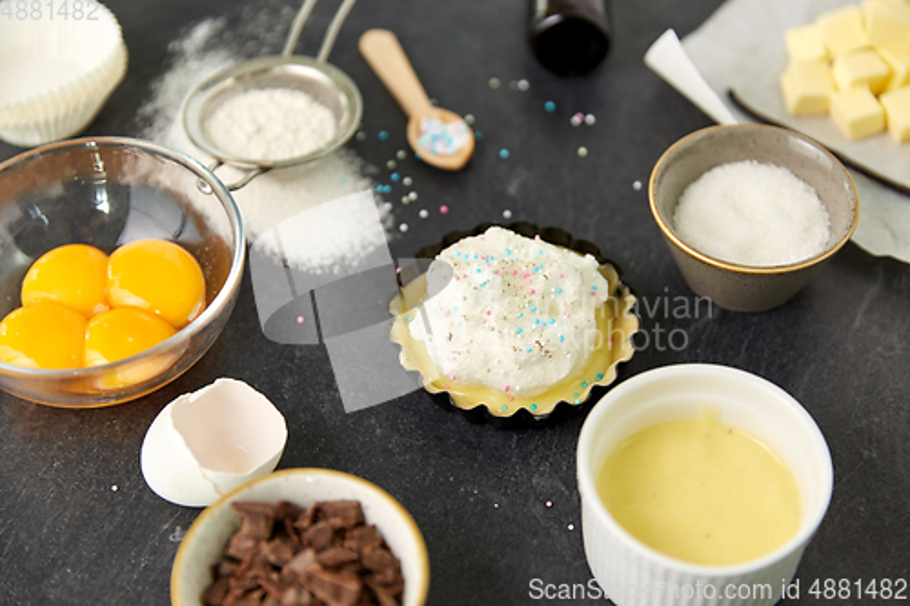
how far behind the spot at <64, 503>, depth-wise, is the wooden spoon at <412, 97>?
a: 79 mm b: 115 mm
b: 115 mm
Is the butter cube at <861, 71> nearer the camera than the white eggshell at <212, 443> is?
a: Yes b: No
b: No
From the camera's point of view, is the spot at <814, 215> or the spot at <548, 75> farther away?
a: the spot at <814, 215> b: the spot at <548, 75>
b: the spot at <548, 75>
